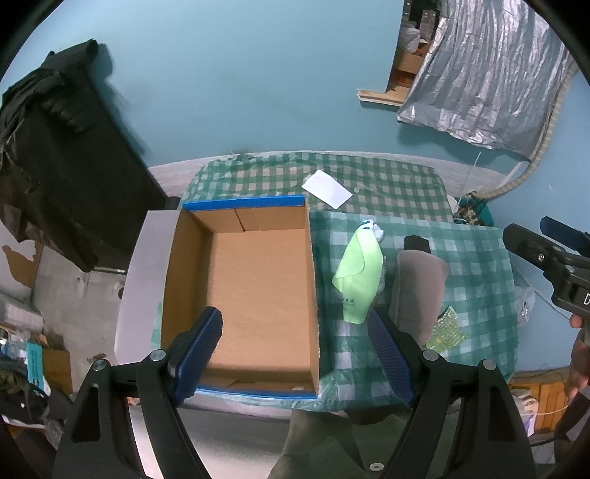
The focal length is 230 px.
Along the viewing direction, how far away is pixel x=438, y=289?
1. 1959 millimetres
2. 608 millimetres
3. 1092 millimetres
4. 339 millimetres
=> 4. 339 millimetres
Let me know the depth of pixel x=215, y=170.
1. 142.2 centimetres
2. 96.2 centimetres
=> 2. 96.2 centimetres
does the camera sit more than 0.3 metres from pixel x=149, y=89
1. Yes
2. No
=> 1. Yes
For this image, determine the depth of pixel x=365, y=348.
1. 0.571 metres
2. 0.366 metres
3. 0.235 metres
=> 2. 0.366 metres
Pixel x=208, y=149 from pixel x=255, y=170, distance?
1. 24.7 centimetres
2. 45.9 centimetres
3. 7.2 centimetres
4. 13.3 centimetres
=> 1. 24.7 centimetres
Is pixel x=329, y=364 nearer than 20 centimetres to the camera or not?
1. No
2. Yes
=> 1. No
